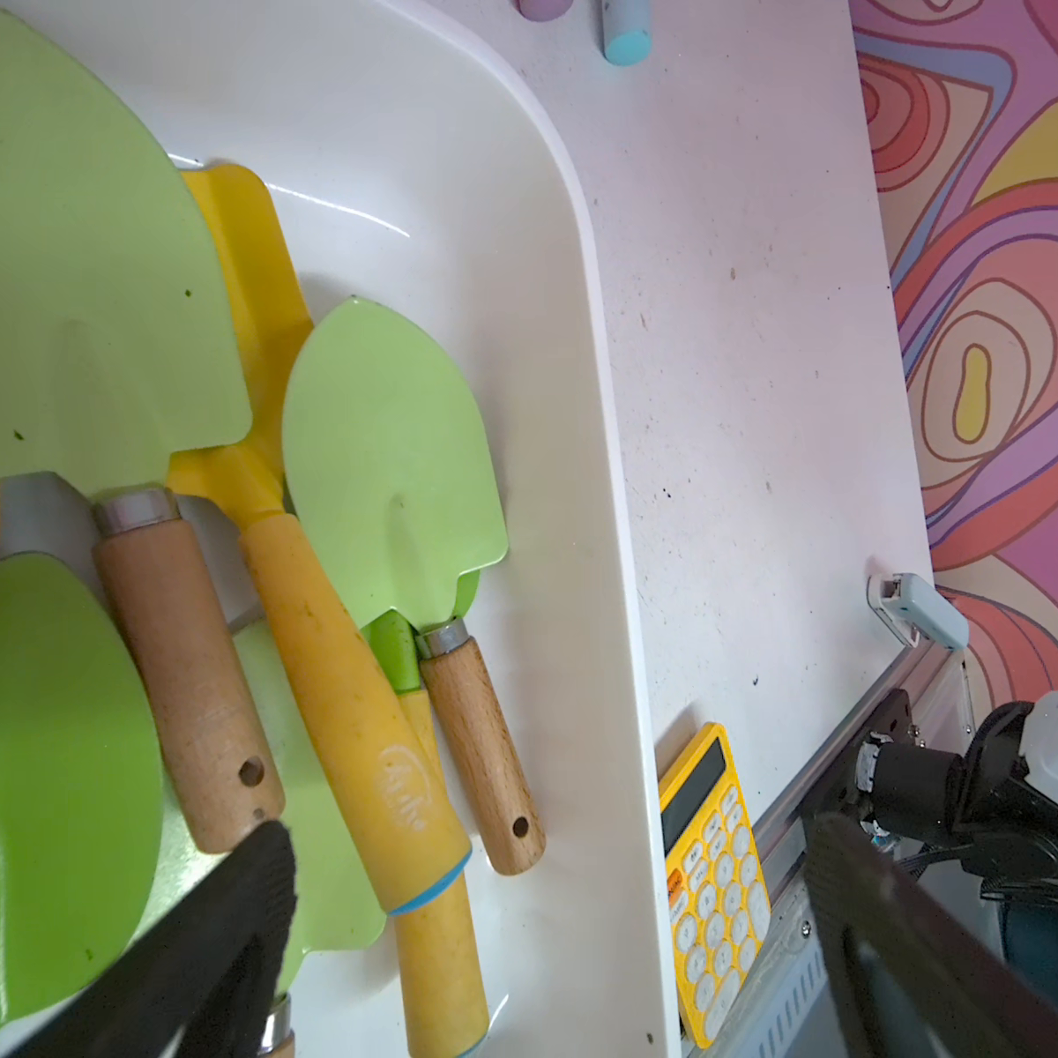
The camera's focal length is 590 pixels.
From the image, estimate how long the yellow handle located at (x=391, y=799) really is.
Measured end to end, the yellow handle located at (x=391, y=799) is approximately 0.099m.
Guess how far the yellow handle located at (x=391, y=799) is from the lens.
In this image, the depth of the yellow handle located at (x=391, y=799) is roughly 0.142m.
